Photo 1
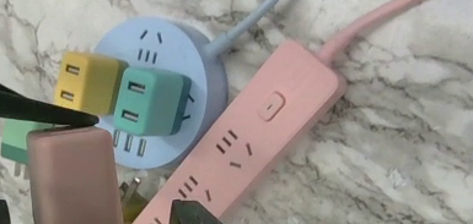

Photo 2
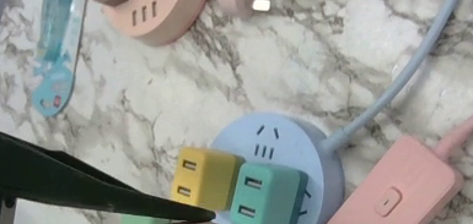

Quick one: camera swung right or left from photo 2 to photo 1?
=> right
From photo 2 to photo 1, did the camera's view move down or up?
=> down
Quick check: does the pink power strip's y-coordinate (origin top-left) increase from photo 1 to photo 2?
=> yes
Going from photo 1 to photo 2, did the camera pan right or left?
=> left
